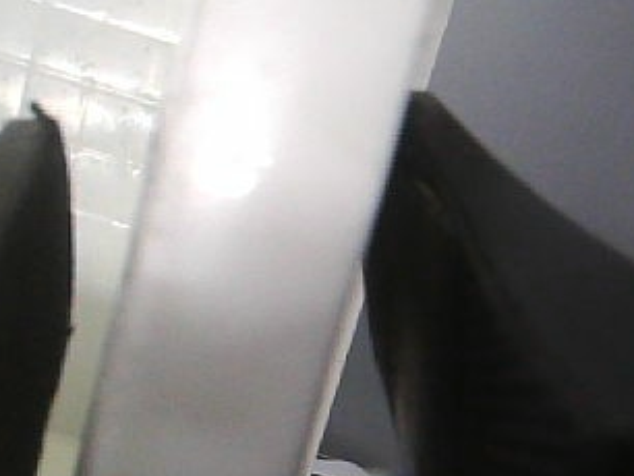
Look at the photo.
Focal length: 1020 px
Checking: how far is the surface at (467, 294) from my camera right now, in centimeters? ~8.8 cm.
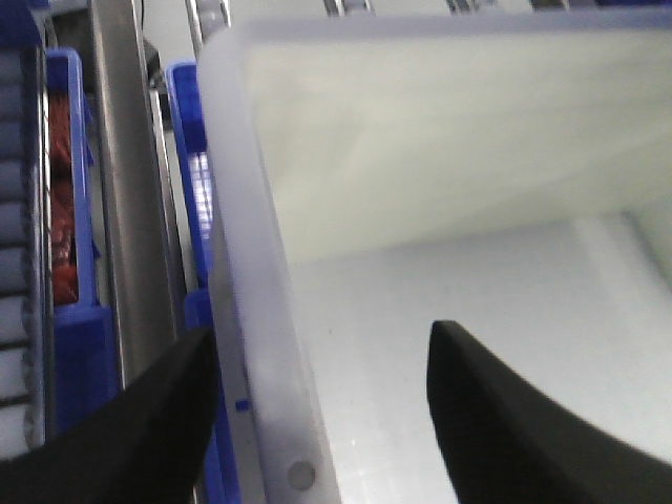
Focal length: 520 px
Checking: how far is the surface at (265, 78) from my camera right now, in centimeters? ~20.7 cm.
